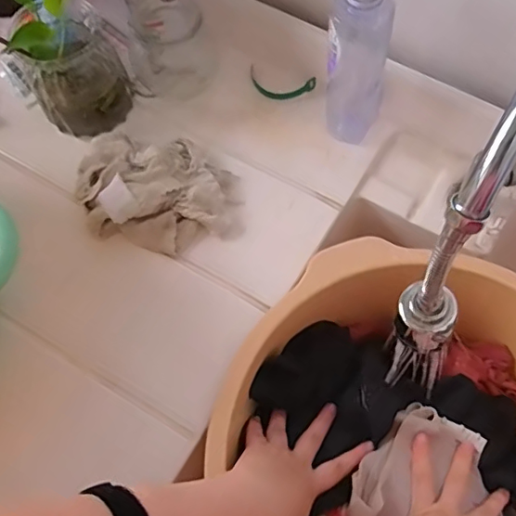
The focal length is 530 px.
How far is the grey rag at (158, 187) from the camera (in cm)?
53.6
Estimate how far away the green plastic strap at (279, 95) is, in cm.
61.0
